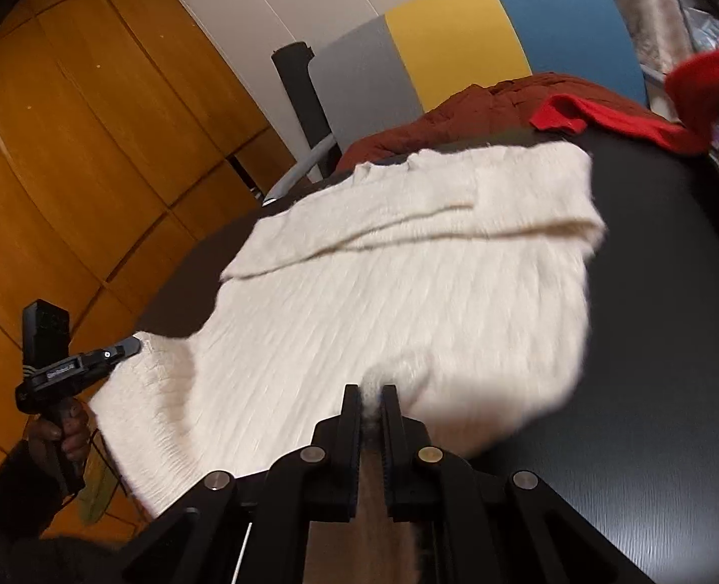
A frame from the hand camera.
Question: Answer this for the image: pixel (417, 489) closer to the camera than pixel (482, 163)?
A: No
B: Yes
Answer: B

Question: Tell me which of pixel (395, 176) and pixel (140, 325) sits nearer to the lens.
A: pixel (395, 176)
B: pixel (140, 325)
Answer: A

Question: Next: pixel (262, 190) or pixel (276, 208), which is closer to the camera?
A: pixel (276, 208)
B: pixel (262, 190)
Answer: A

